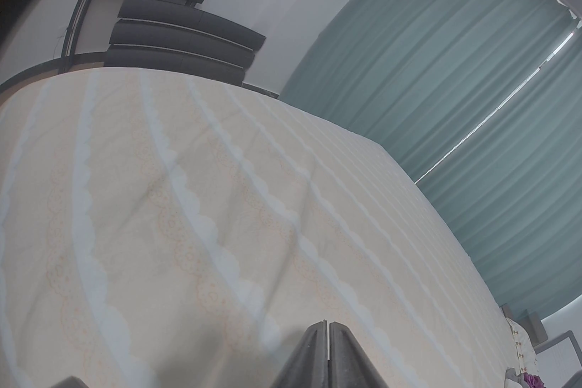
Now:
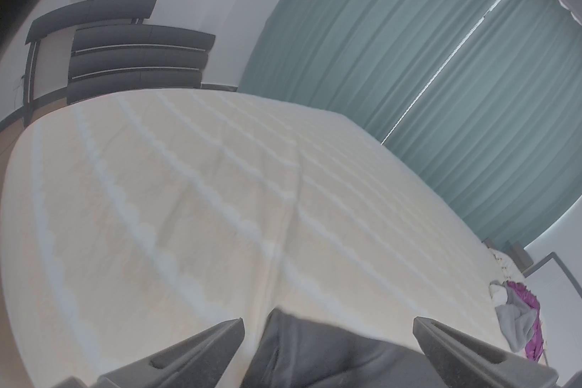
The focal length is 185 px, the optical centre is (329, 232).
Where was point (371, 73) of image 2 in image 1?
[417, 106]
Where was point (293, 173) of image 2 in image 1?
[284, 233]
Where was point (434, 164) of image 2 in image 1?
[467, 216]
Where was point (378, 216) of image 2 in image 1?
[407, 314]
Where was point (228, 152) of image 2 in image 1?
[178, 179]
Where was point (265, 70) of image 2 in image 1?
[310, 84]
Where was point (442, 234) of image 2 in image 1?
[472, 318]
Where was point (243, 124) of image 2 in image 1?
[238, 132]
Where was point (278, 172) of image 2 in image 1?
[253, 230]
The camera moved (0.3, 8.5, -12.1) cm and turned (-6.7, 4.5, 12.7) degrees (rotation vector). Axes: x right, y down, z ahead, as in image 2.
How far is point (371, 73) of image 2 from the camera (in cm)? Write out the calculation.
Same point in image 1: (417, 106)
Lens distortion: too large to triangulate
Estimated depth ~ 115.4 cm
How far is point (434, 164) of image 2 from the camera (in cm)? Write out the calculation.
Same point in image 1: (467, 216)
Lens distortion: too large to triangulate
Estimated depth ~ 131.2 cm
